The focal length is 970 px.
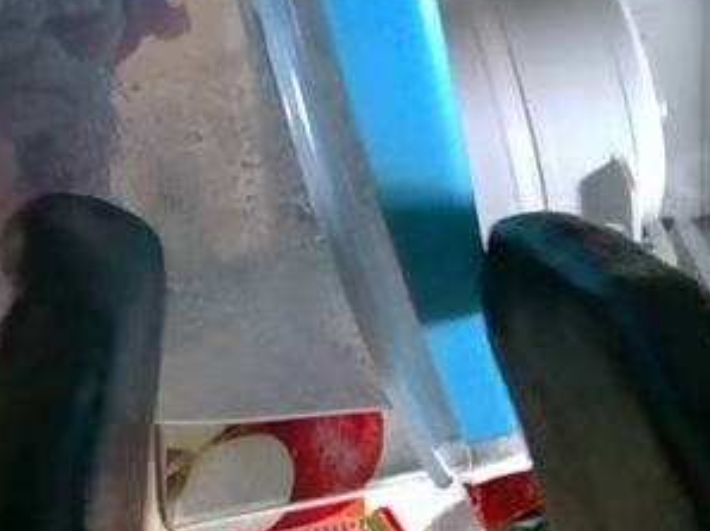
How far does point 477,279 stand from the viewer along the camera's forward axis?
110 mm

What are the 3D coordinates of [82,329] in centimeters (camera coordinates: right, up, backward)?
(-2.2, -0.5, -7.6)

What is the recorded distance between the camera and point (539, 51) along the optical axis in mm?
564

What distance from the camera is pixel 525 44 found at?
566 millimetres

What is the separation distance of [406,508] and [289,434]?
4.3 cm

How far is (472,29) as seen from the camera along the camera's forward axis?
574 mm

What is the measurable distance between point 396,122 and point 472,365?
0.035 m

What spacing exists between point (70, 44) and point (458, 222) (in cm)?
5.0

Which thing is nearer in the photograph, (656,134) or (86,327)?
(86,327)

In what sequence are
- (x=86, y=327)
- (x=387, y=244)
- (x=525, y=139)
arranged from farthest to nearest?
(x=525, y=139) > (x=387, y=244) > (x=86, y=327)

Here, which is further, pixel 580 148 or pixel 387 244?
pixel 580 148

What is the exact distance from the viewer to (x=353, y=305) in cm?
11.8

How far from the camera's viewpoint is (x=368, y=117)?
0.318 feet

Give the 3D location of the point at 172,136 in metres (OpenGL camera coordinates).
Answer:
(-0.023, 0.016, -0.118)

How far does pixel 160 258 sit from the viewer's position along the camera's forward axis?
10.2 cm

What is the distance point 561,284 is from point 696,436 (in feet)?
0.080

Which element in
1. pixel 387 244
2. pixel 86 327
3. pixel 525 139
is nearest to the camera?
pixel 86 327

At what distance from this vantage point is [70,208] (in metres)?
0.102

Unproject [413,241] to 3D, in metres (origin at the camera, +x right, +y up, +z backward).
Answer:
(0.006, 0.003, -0.106)

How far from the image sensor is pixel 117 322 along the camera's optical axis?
0.081 m

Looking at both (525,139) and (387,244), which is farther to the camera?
(525,139)

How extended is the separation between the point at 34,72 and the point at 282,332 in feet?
0.185
